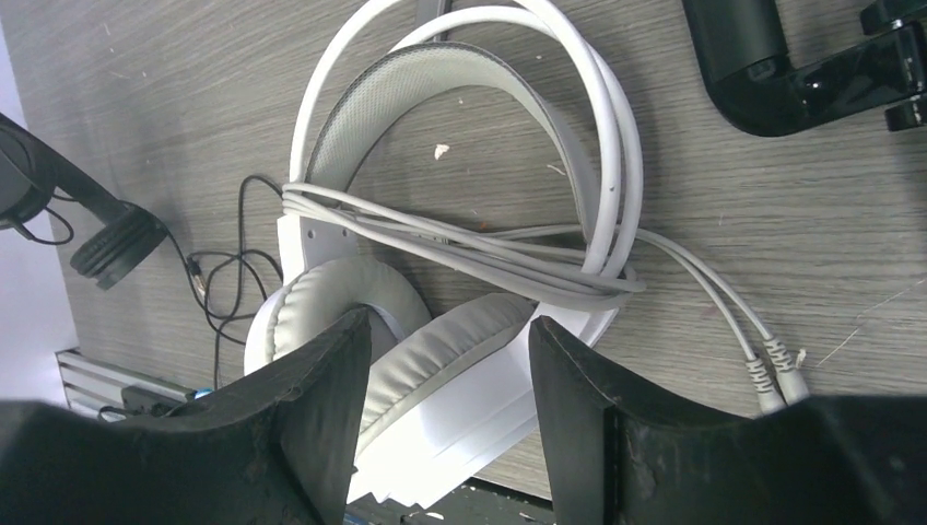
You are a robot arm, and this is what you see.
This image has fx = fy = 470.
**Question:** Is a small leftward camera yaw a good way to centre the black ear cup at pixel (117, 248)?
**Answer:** yes

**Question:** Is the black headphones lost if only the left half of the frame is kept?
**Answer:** no

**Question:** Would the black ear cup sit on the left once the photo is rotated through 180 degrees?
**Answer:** no

